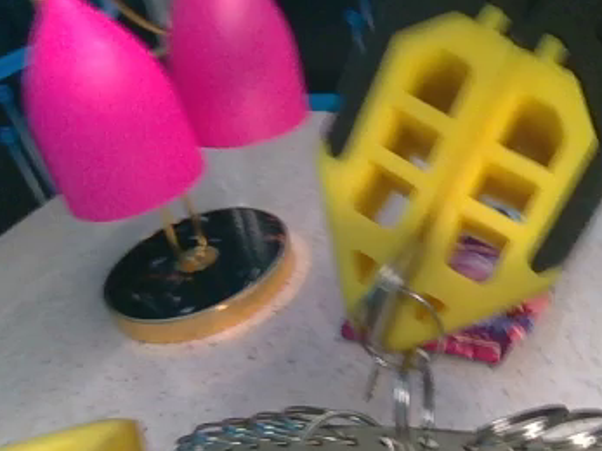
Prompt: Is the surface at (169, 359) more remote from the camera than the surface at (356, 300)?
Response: yes

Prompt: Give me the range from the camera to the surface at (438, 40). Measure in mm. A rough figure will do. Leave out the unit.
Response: 114

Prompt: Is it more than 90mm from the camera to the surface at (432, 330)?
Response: yes

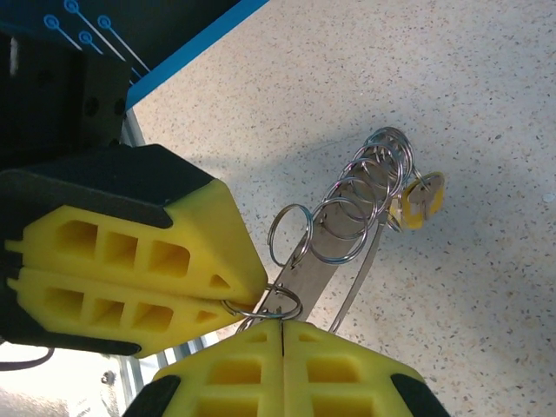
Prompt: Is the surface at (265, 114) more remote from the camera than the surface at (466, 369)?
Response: yes

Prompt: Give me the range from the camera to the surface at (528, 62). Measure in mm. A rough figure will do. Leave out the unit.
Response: 299

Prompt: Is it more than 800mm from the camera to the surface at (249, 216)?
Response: no

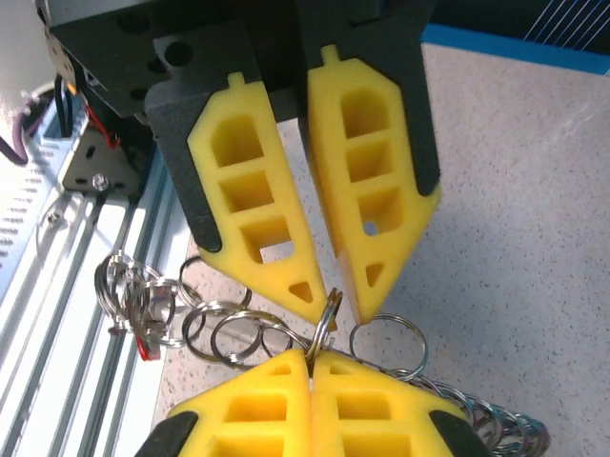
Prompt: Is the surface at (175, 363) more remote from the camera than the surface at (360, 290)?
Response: yes

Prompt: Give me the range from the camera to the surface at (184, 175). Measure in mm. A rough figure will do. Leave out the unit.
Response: 85

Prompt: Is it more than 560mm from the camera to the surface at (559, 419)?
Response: no

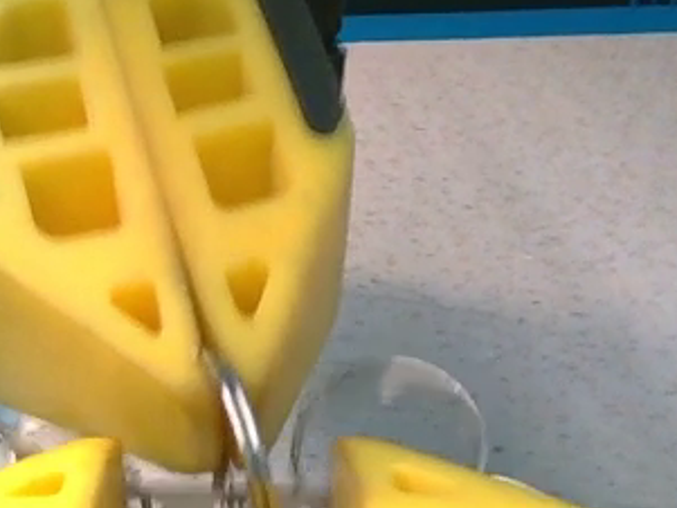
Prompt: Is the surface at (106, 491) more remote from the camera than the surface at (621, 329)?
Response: no

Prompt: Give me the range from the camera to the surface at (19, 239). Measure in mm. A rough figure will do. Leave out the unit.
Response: 93

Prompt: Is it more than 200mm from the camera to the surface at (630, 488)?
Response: yes

